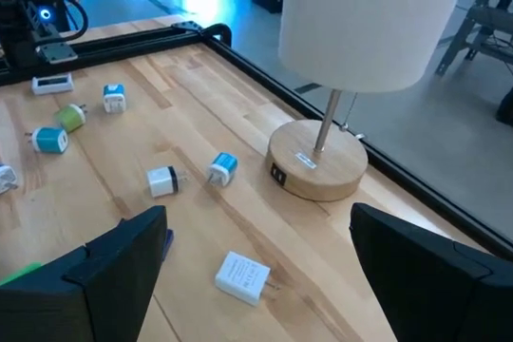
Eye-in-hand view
In this image, the white cylinder at (359,43) sits on the gripper's right.
The gripper's vertical error to the white adapter at (241,275), expressed in its own frame, is 6.0 inches down.
In the eye-in-hand camera, the up/down gap between the gripper's aim and the white cylinder at (359,43) is 2.5 inches up.
In the pointing direction, the distance still to close between the jaws and the white adapter at (241,275) is 6.1 inches.
